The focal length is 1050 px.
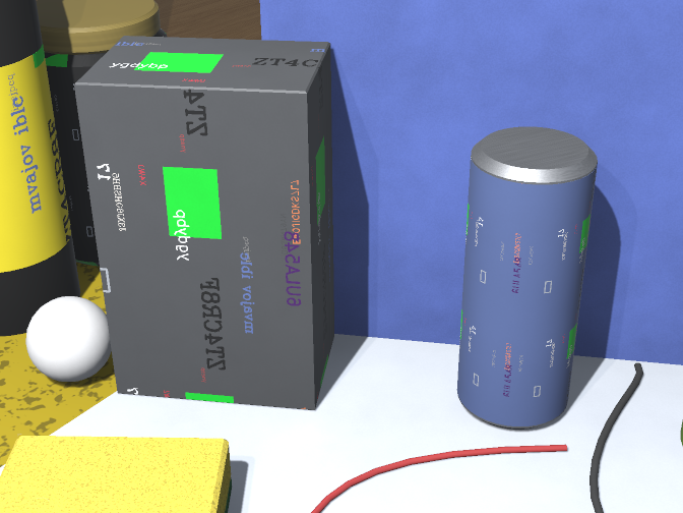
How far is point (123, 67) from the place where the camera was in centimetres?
45.5

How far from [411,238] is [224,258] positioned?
0.106 metres

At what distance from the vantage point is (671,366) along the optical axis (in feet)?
1.766

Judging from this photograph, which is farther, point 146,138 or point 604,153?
point 604,153

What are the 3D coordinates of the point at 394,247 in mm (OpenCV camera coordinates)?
(27, -4, 534)

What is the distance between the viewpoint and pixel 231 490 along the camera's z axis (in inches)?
18.01

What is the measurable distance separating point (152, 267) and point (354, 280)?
0.116m

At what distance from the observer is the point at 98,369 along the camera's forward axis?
0.524 metres

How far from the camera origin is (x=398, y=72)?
48.8cm

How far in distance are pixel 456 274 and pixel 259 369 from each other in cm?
11.3

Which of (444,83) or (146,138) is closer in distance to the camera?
(146,138)

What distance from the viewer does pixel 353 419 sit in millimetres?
502

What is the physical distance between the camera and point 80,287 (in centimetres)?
61.3

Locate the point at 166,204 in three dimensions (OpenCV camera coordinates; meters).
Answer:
(-0.078, -0.023, 0.462)

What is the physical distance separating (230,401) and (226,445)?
0.067 m

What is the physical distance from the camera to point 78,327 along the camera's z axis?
0.509m
